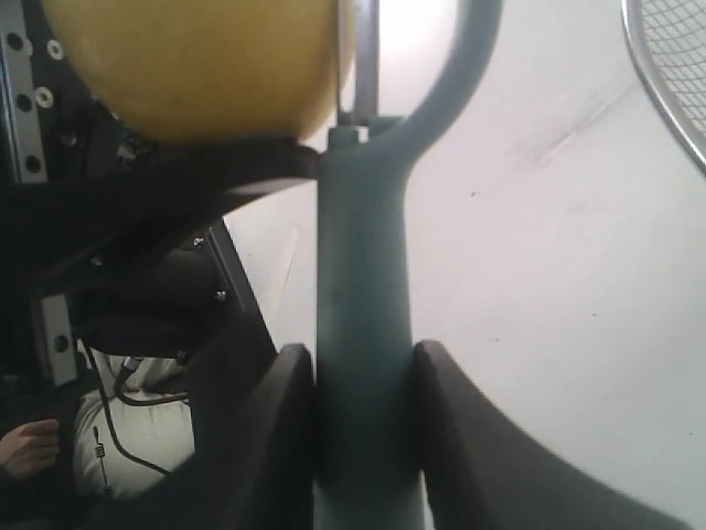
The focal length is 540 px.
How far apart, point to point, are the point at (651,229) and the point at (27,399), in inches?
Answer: 9.2
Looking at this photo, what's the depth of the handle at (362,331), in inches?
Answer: 3.9
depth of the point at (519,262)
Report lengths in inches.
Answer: 10.9
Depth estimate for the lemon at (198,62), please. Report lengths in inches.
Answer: 3.5
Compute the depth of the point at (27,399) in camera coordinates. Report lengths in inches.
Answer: 5.1
